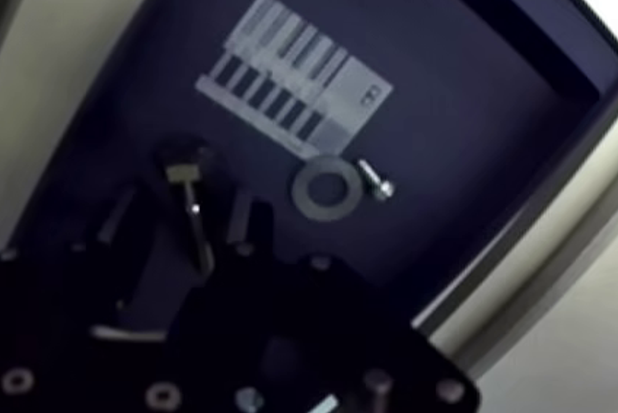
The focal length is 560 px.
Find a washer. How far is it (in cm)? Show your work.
Position in the image: (324, 165)
Opposite edges: (292, 188), (362, 188)
Size in the image = 362 - 292 = 70 px
True size ≈ 2.3 cm
Distance from the camera = focal length * true size / size in the image = 560 * 2.3 / 70 = 18.4 cm
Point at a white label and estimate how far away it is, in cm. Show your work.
Position in the image: (287, 79)
Opposite edges: (228, 38), (359, 131)
Size in the image = sqrt((359 - 228)^2 + (131 - 38)^2) = 161 px
True size ≈ 5.0 cm
Distance from the camera = focal length * true size / size in the image = 560 * 5.0 / 161 = 17.4 cm
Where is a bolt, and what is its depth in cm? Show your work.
Position in the image: (382, 186)
Opposite edges: (358, 169), (390, 196)
Size in the image = sqrt((390 - 358)^2 + (196 - 169)^2) = 42 px
True size ≈ 1.3 cm
Distance from the camera = focal length * true size / size in the image = 560 * 1.3 / 42 = 17.3 cm
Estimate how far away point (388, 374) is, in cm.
9.4
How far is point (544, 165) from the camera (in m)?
0.163
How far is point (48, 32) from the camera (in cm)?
16.2
